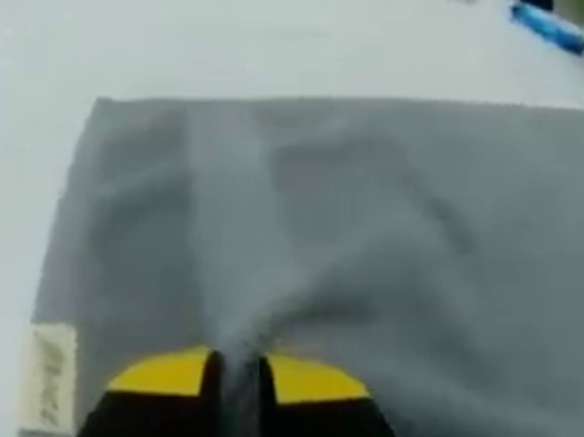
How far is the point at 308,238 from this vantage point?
0.174 m

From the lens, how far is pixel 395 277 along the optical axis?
0.531ft

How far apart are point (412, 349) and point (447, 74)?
30.0 cm

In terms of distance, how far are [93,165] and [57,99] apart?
0.280ft

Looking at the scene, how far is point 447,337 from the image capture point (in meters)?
0.145

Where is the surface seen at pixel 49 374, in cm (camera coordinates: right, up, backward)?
(-7.7, -5.3, -11.0)

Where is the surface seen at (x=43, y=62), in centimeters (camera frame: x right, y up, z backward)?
(-19.8, 12.5, -27.1)

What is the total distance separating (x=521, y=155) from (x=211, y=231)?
8.64 inches

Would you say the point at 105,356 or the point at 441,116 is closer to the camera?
the point at 105,356

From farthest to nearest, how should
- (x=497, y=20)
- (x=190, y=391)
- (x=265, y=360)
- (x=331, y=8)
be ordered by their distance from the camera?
(x=497, y=20)
(x=331, y=8)
(x=265, y=360)
(x=190, y=391)

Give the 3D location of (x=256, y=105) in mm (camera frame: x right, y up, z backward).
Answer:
(-22, 71, -252)

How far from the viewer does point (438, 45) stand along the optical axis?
427 millimetres

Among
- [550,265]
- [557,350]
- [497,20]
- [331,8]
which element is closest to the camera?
[557,350]

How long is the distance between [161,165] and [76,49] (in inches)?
7.52

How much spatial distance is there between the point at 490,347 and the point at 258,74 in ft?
0.777

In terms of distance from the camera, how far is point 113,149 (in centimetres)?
20.1

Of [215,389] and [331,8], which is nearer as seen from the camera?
[215,389]

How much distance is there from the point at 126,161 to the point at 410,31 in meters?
0.395

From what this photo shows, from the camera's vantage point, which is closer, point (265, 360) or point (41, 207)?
point (265, 360)

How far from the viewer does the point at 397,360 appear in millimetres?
136

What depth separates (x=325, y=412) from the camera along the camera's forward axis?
8.5 cm

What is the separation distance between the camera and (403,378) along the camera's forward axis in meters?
0.131

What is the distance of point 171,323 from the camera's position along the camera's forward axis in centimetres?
13.4
